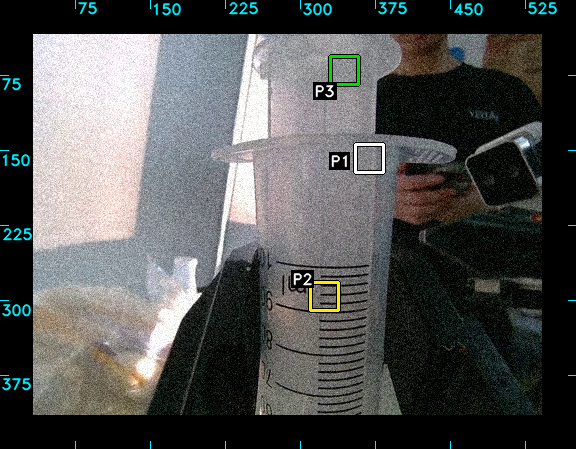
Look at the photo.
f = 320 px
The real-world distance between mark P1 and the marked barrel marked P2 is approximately 4 cm.
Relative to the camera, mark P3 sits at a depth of 8 cm.
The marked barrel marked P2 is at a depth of 8 cm.
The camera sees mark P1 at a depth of 8 cm.
